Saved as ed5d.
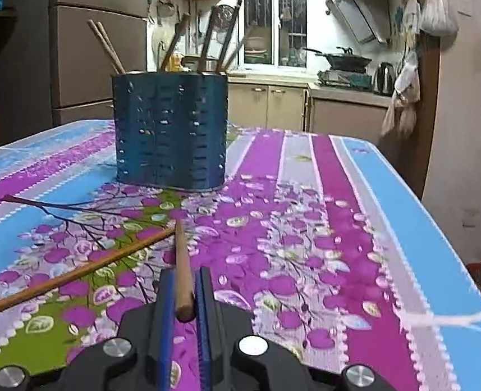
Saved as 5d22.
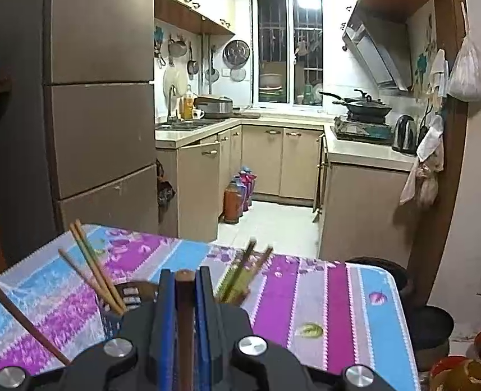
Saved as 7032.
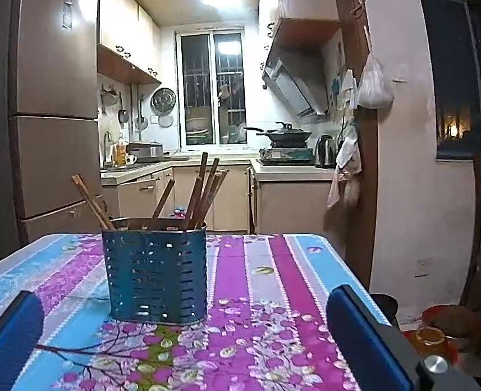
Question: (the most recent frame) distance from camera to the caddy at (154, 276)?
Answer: 443 mm.

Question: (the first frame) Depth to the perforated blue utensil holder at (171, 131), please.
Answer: 387 mm.

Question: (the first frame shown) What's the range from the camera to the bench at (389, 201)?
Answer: 423 mm.

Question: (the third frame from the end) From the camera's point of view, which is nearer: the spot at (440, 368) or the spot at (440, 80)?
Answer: The spot at (440, 368).

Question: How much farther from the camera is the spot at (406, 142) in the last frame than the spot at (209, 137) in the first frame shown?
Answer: 1170 mm.

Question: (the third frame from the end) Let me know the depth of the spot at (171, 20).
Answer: 2956 mm.

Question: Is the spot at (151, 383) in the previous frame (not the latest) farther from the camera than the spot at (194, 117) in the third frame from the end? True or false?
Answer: False.

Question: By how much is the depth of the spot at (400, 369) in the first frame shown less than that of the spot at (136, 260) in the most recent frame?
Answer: 269 mm.

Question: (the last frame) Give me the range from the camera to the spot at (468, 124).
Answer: 1628 mm.

